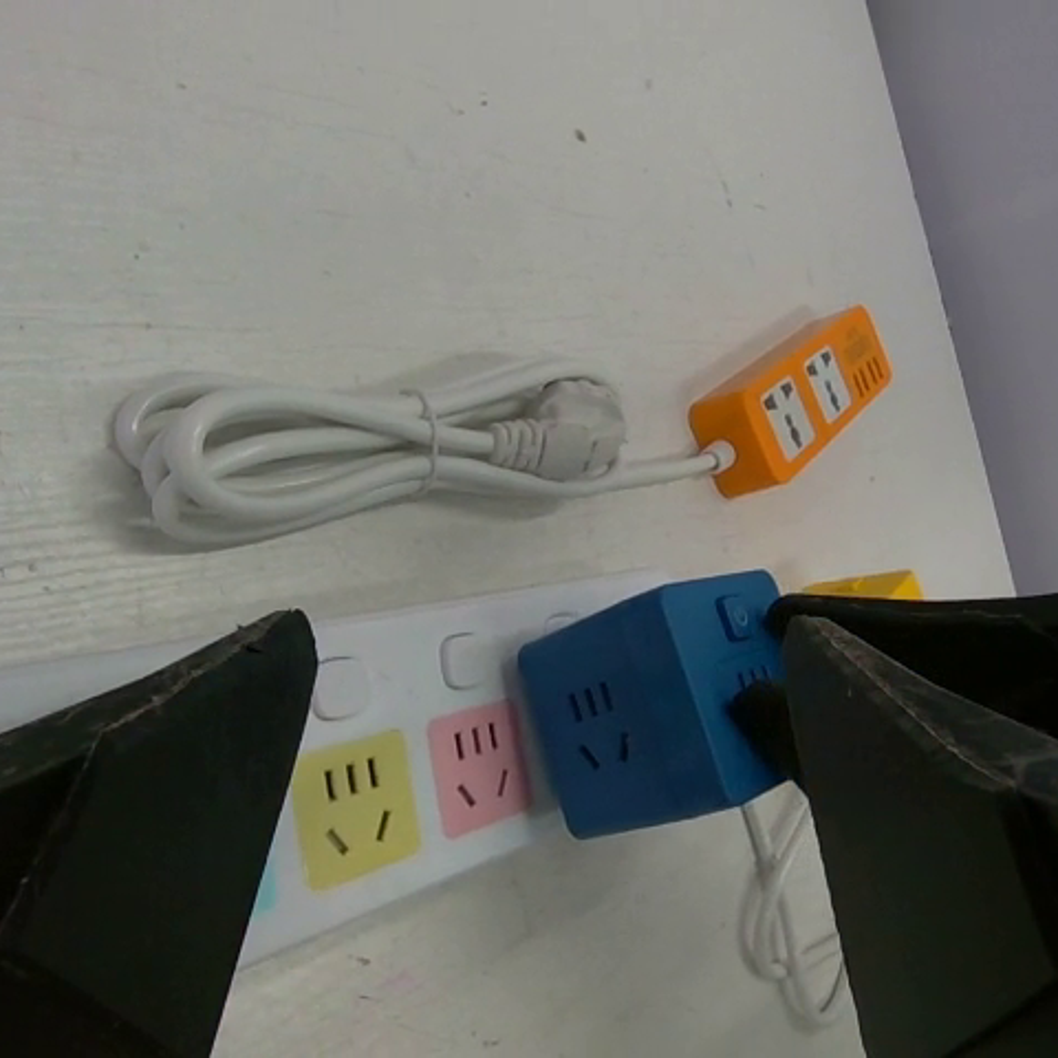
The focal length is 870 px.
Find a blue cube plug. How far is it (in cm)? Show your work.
Pixel: (629, 688)
Endpoints: (640, 595), (691, 816)
Size in pixels = √((691 - 640)² + (816 - 595)²) = 227 px
Real size ≈ 5.8 cm
Distance from the camera = focal length × real size / size in pixels = 870 × 5.8 / 227 = 22.2 cm
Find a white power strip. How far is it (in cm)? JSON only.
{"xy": [419, 776], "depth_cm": 23.7}
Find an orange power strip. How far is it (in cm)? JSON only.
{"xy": [796, 397], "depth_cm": 41.5}
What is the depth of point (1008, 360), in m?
0.678
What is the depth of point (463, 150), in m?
0.332
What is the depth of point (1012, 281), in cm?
66.9
